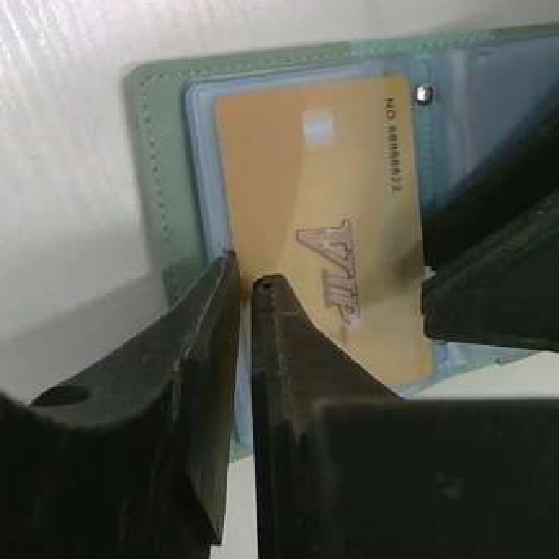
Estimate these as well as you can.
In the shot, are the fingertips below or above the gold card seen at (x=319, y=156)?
Below
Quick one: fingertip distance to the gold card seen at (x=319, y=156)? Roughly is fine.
About 0.04m
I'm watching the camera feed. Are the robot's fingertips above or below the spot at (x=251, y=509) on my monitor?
Above
